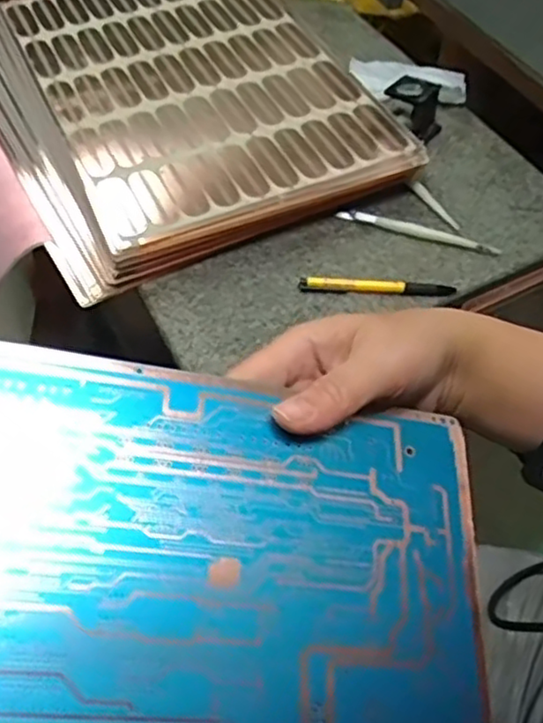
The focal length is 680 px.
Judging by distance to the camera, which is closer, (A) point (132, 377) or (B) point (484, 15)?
(A) point (132, 377)

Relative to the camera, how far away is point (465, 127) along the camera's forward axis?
719 millimetres

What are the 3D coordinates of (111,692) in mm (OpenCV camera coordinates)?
(-54, 112, 236)

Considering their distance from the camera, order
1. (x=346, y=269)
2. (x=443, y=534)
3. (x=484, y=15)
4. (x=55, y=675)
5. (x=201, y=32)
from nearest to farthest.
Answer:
(x=55, y=675)
(x=443, y=534)
(x=346, y=269)
(x=484, y=15)
(x=201, y=32)

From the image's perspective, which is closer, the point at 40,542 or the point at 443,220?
the point at 40,542

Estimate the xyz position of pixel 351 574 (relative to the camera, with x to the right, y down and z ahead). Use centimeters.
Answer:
(3.2, 8.5, 27.8)

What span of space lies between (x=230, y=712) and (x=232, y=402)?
0.375ft

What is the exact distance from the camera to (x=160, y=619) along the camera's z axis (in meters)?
0.250

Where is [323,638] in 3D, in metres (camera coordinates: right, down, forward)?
(0.019, 0.104, 0.264)

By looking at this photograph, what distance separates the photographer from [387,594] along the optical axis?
27.9 centimetres

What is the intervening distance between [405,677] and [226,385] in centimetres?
13.2

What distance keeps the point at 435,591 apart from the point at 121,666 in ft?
0.423

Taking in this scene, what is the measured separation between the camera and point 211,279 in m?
0.591

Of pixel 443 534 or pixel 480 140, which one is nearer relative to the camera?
pixel 443 534

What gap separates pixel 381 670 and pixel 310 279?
368 mm

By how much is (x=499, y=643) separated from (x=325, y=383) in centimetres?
25.6

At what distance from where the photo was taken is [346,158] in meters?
0.630

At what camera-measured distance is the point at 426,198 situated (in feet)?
2.137

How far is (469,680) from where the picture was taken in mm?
273

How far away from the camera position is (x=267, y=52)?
2.358ft

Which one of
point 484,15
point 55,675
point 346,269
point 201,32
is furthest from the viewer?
point 201,32

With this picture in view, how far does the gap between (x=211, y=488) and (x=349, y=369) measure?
0.076 meters

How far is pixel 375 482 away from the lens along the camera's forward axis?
29.7 cm
